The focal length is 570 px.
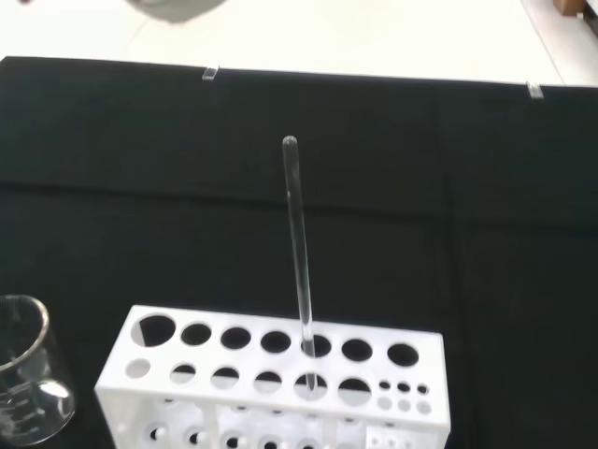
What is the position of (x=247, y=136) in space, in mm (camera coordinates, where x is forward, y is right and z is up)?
(763, -72, 119)

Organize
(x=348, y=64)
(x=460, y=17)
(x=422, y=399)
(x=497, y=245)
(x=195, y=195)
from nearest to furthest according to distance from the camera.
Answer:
(x=422, y=399) → (x=497, y=245) → (x=195, y=195) → (x=348, y=64) → (x=460, y=17)

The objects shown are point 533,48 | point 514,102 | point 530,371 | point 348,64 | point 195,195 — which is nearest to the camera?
point 530,371

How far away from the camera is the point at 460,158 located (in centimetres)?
72.4

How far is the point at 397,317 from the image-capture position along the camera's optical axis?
0.529m

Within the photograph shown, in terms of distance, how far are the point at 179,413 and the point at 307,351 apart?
0.119m

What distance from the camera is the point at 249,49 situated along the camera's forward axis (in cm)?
261.1

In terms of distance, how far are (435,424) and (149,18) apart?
113.38 inches

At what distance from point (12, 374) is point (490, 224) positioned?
478 millimetres

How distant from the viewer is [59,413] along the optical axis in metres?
0.440

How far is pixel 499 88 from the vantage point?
86.4 cm

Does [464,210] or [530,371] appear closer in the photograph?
[530,371]

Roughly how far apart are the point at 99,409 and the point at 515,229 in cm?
44.8

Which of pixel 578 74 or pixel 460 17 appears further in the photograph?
pixel 460 17

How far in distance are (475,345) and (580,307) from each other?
11.7 centimetres

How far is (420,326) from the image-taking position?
1.708ft

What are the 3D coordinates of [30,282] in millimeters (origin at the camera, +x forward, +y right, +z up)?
(561, -264, -56)

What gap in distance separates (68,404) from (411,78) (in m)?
0.674

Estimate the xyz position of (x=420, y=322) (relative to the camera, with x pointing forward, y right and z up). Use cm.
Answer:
(52.4, 10.9, -8.9)

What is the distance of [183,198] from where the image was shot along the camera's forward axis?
66.1 cm

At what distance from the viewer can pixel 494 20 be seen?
116.71 inches

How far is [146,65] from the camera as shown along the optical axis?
36.25 inches

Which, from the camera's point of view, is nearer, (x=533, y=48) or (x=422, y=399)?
(x=422, y=399)
